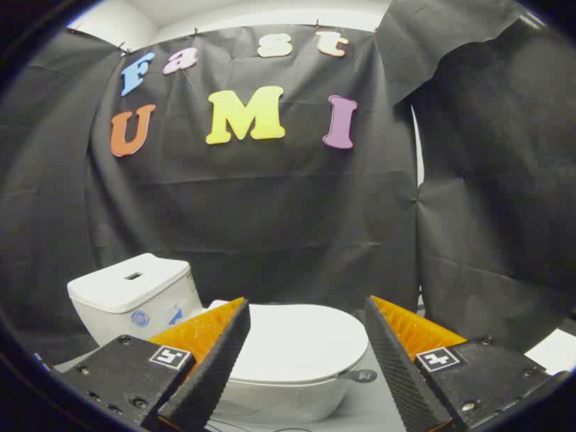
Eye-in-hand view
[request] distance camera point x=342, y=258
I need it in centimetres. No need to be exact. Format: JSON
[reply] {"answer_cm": 109}
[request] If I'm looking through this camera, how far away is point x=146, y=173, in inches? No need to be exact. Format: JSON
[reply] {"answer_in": 42}
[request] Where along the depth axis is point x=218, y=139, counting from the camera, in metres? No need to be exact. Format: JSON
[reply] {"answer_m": 1.01}
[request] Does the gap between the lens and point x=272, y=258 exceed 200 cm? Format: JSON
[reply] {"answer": false}
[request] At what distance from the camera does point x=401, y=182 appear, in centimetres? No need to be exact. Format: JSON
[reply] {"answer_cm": 95}
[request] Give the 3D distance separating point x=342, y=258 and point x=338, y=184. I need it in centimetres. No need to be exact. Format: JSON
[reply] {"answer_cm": 42}
